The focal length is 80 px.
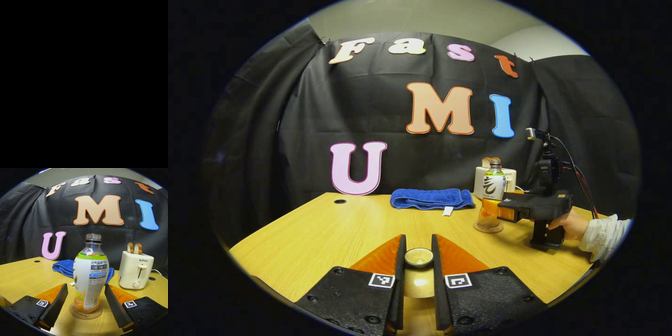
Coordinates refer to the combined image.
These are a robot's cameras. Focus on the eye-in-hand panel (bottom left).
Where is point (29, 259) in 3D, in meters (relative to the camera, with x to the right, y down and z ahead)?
(-0.558, 0.079, 0.607)

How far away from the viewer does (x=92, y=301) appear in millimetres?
116

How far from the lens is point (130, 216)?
443 mm

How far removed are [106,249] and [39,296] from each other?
1.770 ft

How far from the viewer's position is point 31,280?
0.273 metres

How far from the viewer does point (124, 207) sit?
43.9 centimetres

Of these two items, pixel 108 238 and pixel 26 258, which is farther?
pixel 26 258

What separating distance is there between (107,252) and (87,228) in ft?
0.867

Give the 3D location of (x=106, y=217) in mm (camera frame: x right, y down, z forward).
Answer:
(162, -297, 492)

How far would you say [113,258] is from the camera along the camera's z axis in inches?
21.44

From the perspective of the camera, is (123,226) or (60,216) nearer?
(123,226)

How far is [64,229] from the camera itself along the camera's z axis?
0.647 m

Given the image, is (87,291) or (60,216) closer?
(87,291)

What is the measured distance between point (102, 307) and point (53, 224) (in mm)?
828

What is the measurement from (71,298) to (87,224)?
0.550 m

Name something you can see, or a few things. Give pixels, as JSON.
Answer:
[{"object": "coaster", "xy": [85, 315]}, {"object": "water bottle", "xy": [90, 280]}]

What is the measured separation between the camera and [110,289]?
4.56 inches

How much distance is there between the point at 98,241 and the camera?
12.1 cm
